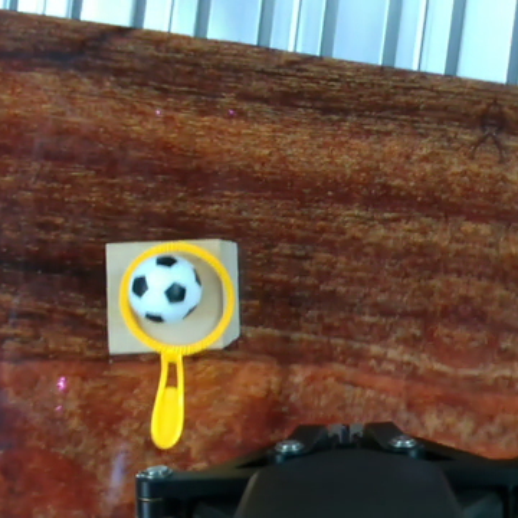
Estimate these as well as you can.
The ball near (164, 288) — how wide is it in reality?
around 3.4 centimeters
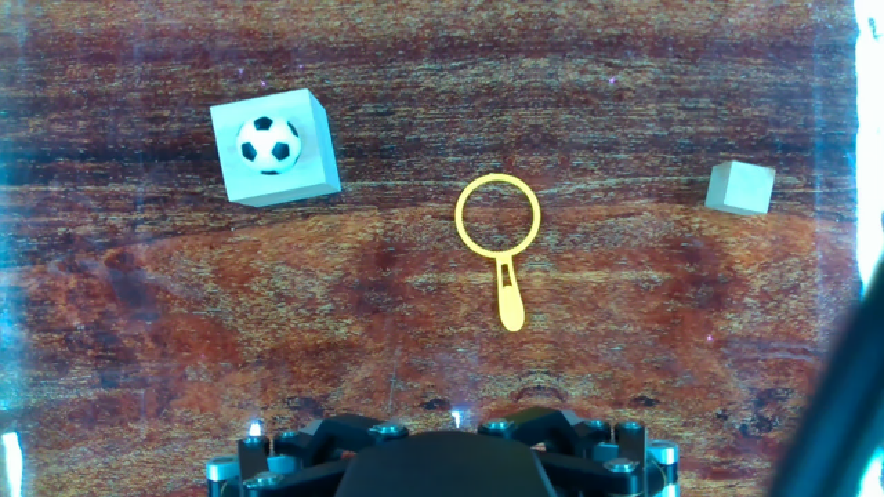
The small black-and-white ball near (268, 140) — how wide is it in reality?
around 3.3 centimeters
